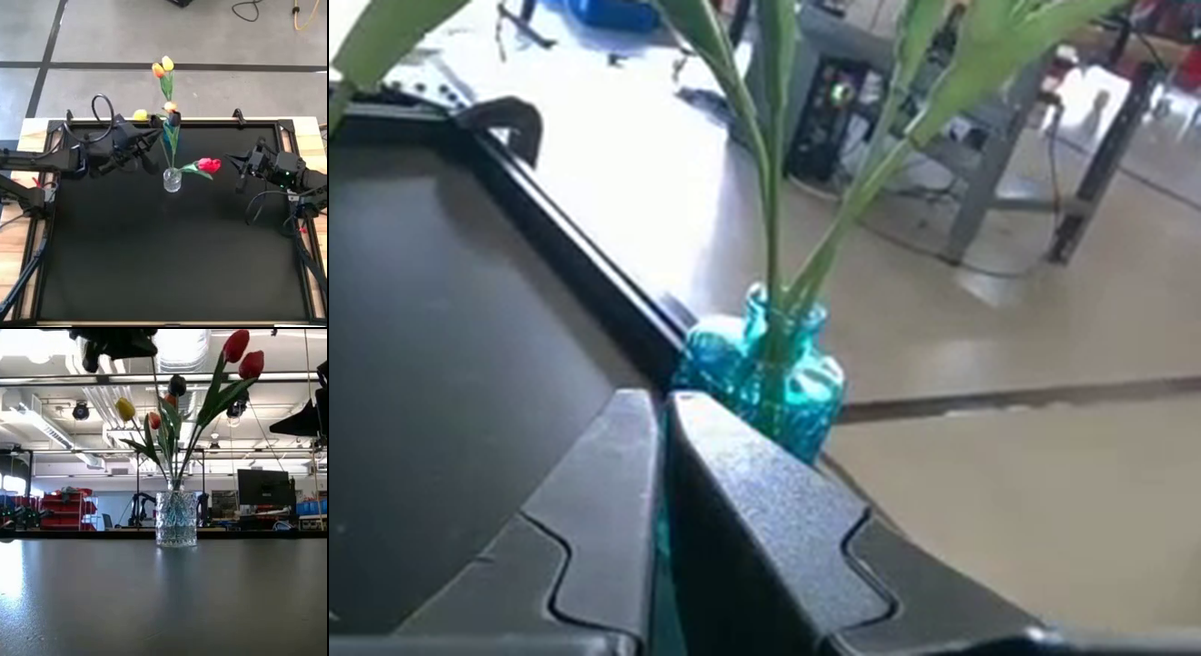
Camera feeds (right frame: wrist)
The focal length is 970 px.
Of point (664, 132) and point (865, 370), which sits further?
point (664, 132)

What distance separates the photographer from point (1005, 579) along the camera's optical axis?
6.285ft

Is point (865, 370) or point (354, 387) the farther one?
point (865, 370)

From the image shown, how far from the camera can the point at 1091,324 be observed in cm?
320.5

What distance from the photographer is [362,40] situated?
22.3 cm

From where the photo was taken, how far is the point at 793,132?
3620 millimetres

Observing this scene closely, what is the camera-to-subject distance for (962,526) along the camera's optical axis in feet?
6.64

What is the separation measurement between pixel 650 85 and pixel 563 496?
4.24 metres

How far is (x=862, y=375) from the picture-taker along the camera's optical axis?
245.6 cm

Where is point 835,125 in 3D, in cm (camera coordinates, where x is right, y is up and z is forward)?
(24.2, 74.3, 361.7)

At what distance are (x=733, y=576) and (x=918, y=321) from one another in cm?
278.4

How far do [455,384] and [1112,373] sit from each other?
271.2cm

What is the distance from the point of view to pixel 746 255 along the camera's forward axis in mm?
2872

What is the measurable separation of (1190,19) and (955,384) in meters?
1.95

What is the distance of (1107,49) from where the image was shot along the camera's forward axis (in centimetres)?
324.5

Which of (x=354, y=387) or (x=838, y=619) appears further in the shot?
(x=354, y=387)

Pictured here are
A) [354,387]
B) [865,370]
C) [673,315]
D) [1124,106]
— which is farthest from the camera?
[1124,106]

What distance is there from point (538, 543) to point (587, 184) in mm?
3019

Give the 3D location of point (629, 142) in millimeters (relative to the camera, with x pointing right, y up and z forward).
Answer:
(-493, 668, 3456)

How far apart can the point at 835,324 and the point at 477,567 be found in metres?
2.59

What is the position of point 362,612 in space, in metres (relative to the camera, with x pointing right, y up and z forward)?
(-0.133, -0.095, 0.310)

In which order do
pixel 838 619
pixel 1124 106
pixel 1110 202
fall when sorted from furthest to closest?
pixel 1110 202, pixel 1124 106, pixel 838 619

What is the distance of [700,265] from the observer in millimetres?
2736
